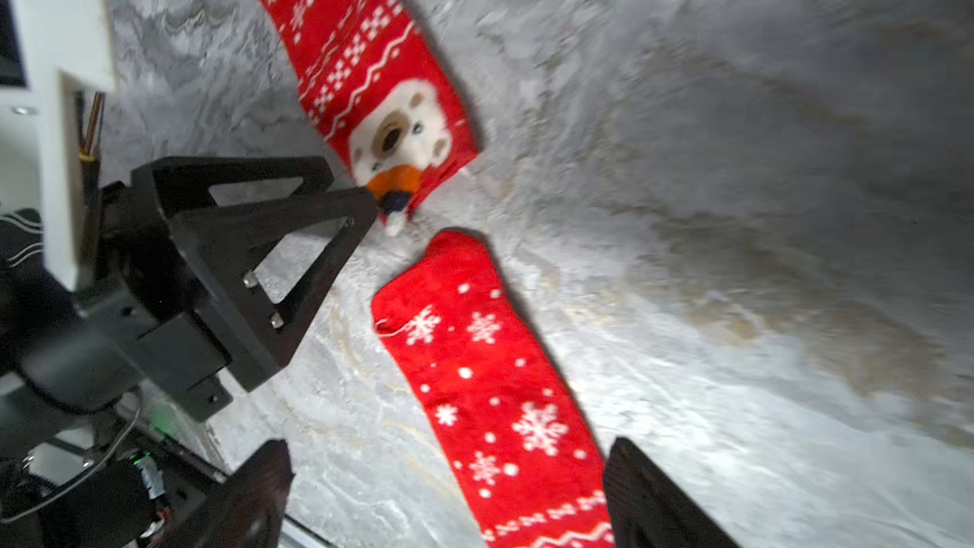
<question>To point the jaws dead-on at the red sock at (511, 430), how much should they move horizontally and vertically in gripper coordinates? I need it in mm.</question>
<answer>28 millimetres right; 76 millimetres down</answer>
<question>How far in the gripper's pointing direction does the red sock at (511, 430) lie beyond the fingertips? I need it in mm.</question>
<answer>roughly 72 millimetres</answer>
